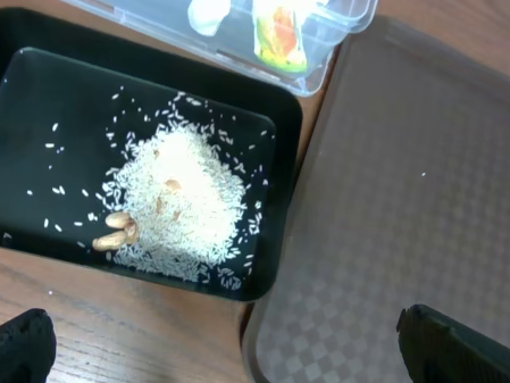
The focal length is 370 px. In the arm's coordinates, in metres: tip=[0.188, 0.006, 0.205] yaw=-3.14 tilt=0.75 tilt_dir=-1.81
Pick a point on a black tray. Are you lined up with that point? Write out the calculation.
Black tray: pixel (46, 69)
Where the gripper would land if lowered vertically: (164, 305)
Error right in the image ≈ -0.115 m
Error up in the image ≈ 0.200 m
Image right, in the arm's axes = (cos(yaw), sin(yaw)) = (cos(-3.14), sin(-3.14)) = (-1.000, -0.002)
Image up, in the arm's axes = (-sin(yaw), cos(yaw)) = (0.002, -1.000)
Move = error right × image right + error up × image up = -0.115 × (-1.000, -0.002) + 0.200 × (0.002, -1.000) = (0.115, -0.200) m
New position = tip + move = (0.188, 0.006) + (0.115, -0.200) = (0.303, -0.194) m
Length of the move = √(0.115² + (-0.200)²) = 0.231 m
Lined up (within 0.02 m)? 0.231 ≥ 0.02, so no
